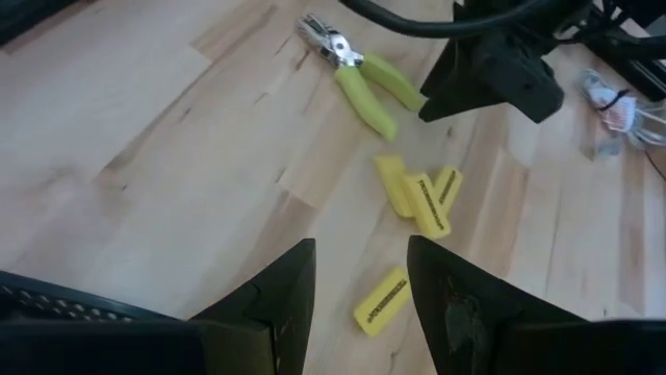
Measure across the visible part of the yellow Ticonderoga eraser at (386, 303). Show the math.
Physical span ≈ 2.2 cm
Edges: (374, 291), (396, 312)
Span in pixels = √((396 - 374)² + (312 - 291)²) = 30 px
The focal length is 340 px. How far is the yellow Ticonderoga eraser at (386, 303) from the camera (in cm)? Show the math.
Distance = focal length · physical span / span in pixels = 340 · 2.2 / 30 = 24.9 cm
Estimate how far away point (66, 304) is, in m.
0.147
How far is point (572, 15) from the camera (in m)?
0.219
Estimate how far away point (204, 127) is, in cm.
24.3
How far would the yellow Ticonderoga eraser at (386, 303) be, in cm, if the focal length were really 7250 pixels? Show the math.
Distance = focal length · physical span / span in pixels = 7250 · 2.2 / 30 = 531.7 cm
